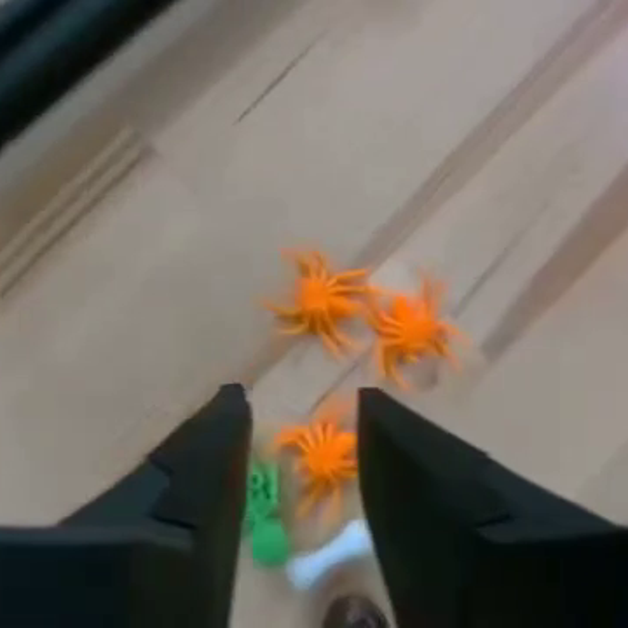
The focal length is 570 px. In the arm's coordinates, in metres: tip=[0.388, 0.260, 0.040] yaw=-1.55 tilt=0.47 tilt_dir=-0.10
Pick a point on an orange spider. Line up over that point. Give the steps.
Orange spider: pixel (318, 449)
Where the gripper would land: (286, 409)
Gap right in the image ≈ 0.009 m
Gap up in the image ≈ -0.010 m
Image right, in the arm's axes = (cos(yaw), sin(yaw)) = (cos(-1.55), sin(-1.55)) = (0.021, -1.000)
Image up, in the arm's axes = (-sin(yaw), cos(yaw)) = (1.000, 0.021)
Move = gap right * image right + gap up * image up = 0.009 * (0.021, -1.000) + (-0.010) * (1.000, 0.021) = (-0.010, -0.009) m
Target = tip + move = (0.388, 0.260) + (-0.010, -0.009) = (0.378, 0.251) m
Length of the move = sqrt((-0.010)^2 + (-0.009)^2) = 0.013 m
Lined up to begin with (within 0.02 m)? 0.013 < 0.02, so yes
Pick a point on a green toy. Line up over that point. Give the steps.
Green toy: pixel (262, 506)
Where the gripper would land: (286, 409)
Gap right in the image ≈ -0.007 m
Gap up in the image ≈ -0.025 m
Image right, in the arm's axes = (cos(yaw), sin(yaw)) = (cos(-1.55), sin(-1.55)) = (0.021, -1.000)
Image up, in the arm's axes = (-sin(yaw), cos(yaw)) = (1.000, 0.021)
Move = gap right * image right + gap up * image up = -0.007 * (0.021, -1.000) + (-0.025) * (1.000, 0.021) = (-0.025, 0.006) m
Target = tip + move = (0.388, 0.260) + (-0.025, 0.006) = (0.363, 0.266) m
Length of the move = sqrt((-0.025)^2 + 0.006^2) = 0.026 m
Lined up to begin with (within 0.02 m)? 0.026 >= 0.02, so no
